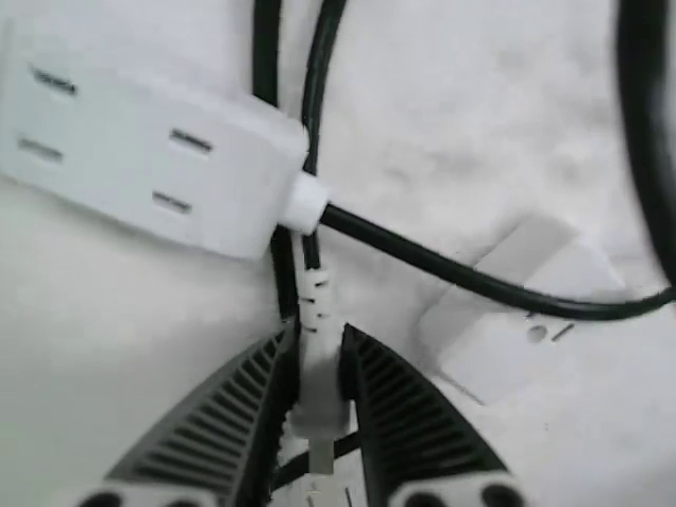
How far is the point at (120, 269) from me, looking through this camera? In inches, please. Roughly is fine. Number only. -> 5
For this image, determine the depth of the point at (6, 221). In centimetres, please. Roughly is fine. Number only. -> 13
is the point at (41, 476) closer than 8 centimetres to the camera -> no
